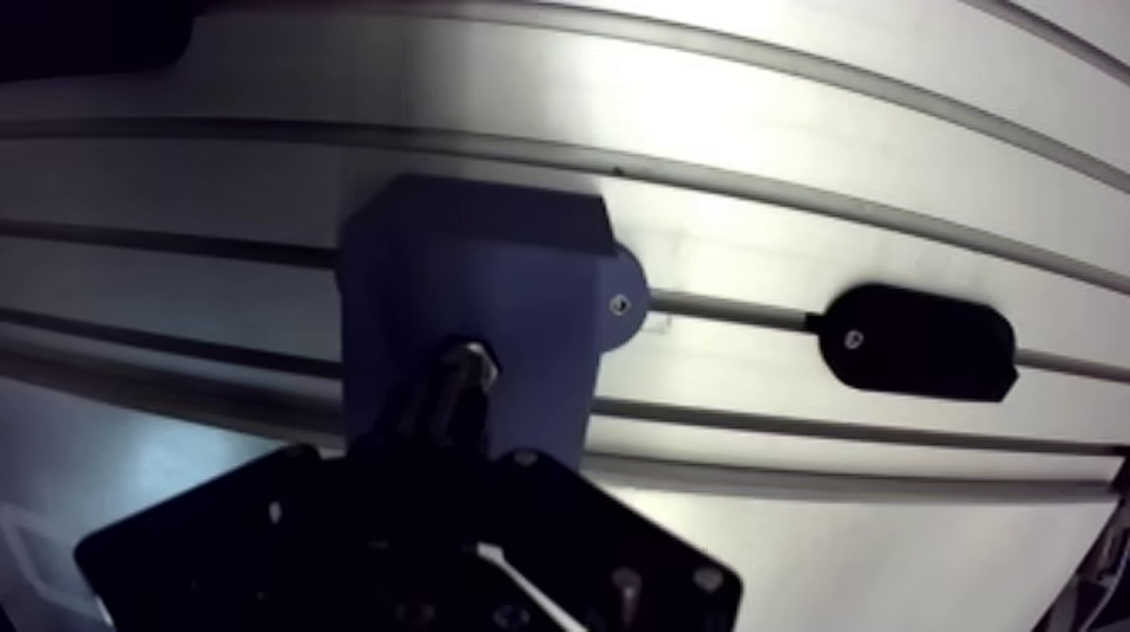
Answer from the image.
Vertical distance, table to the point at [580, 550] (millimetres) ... 150
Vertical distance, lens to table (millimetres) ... 230
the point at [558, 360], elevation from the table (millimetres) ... 70
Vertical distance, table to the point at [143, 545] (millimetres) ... 161
